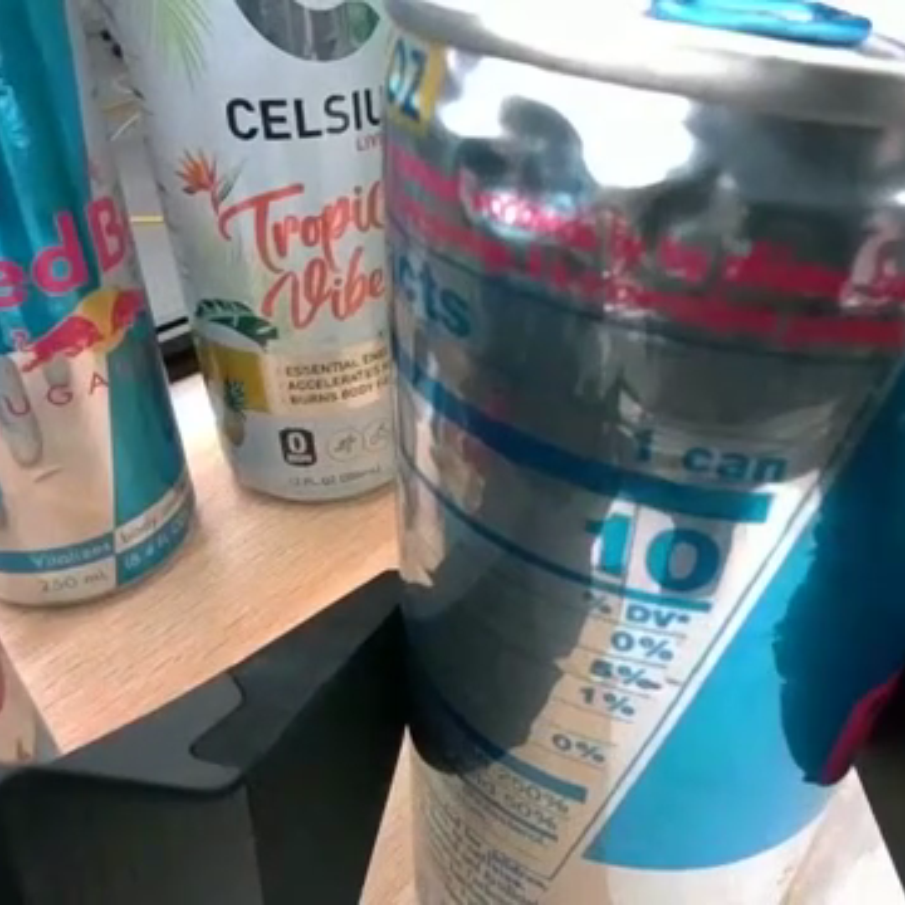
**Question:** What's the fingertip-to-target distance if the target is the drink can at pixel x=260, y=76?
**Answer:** Approx. 4.4 inches

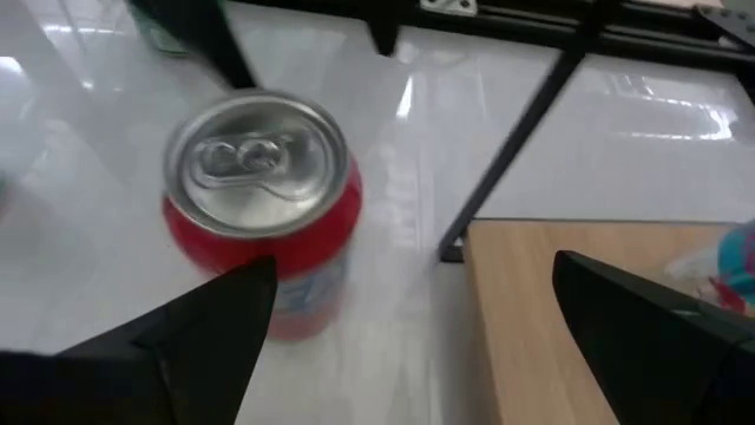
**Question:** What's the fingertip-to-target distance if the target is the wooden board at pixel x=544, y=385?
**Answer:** Approx. 4.0 inches

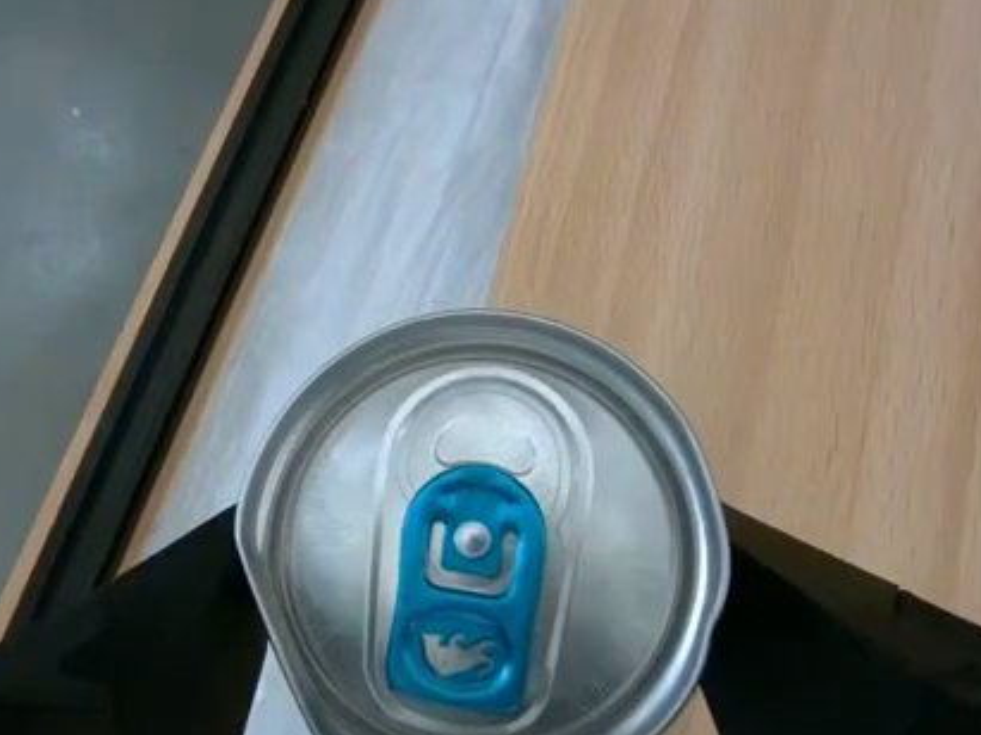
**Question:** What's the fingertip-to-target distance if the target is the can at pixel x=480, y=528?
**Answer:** Approx. 1.2 inches

